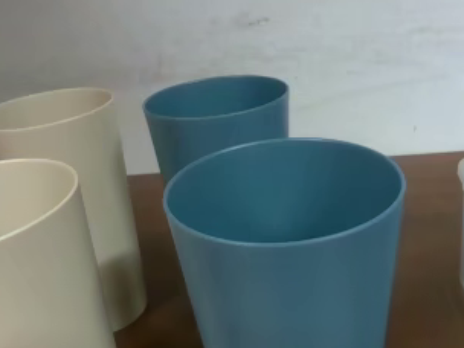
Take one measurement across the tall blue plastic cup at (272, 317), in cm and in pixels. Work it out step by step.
Actual size: about 7.6 cm
Edge pixels: (195, 308), (385, 332)
Apparent size = sqrt((385 - 195)^2 + (332 - 308)^2) = 192 px
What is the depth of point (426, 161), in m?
0.594
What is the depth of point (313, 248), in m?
0.156
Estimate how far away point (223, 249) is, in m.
0.161
